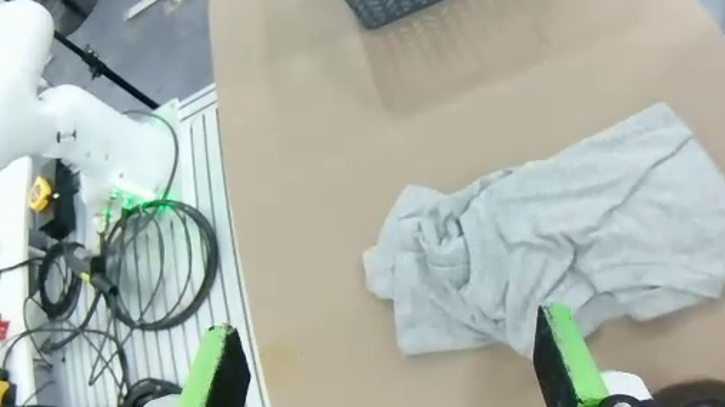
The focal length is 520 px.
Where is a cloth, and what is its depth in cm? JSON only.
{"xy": [628, 224], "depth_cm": 42.5}
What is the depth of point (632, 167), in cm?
44.0
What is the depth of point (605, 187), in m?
0.44
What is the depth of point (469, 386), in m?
0.45
